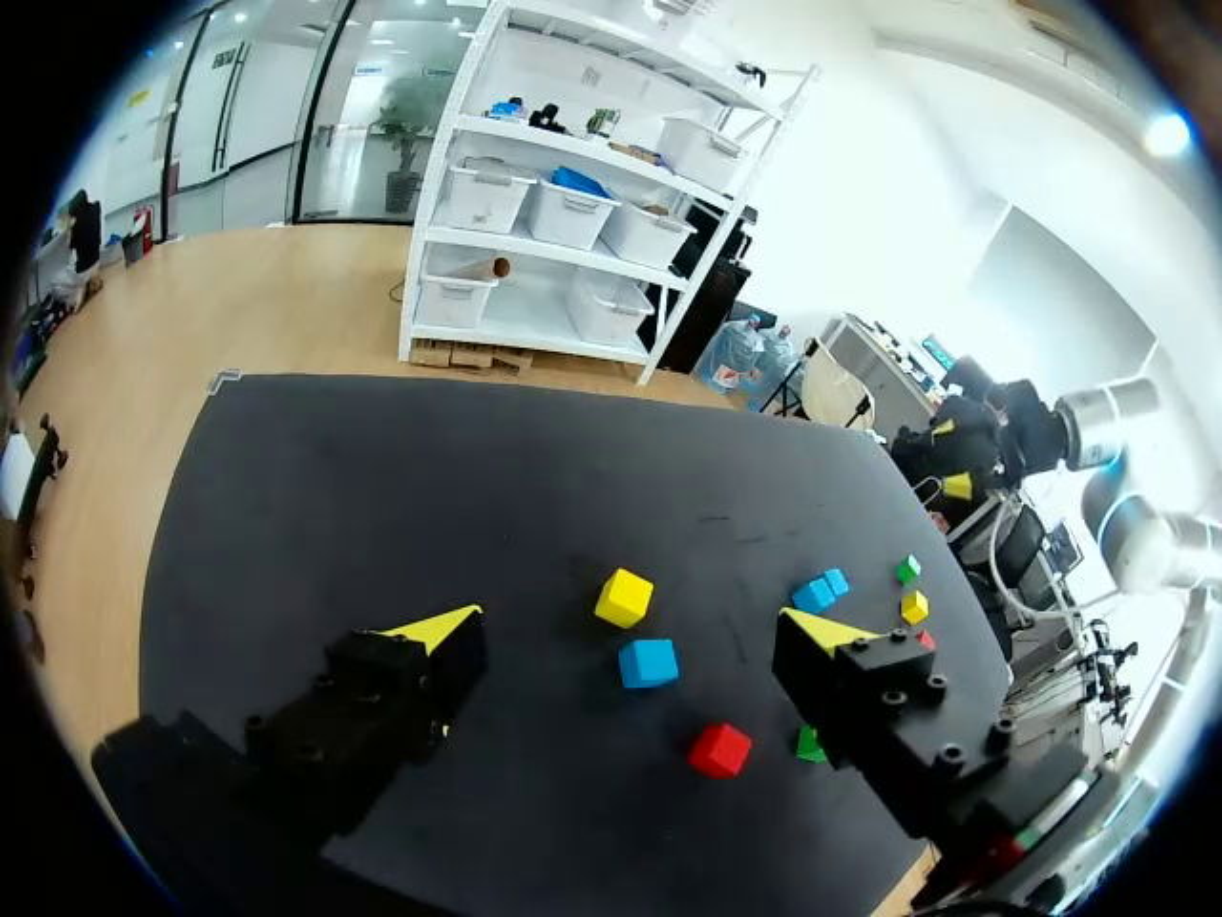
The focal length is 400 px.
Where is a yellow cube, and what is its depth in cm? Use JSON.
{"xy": [625, 598], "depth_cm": 27.7}
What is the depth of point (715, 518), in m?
0.419
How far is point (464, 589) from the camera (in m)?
0.260
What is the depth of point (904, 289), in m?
2.592
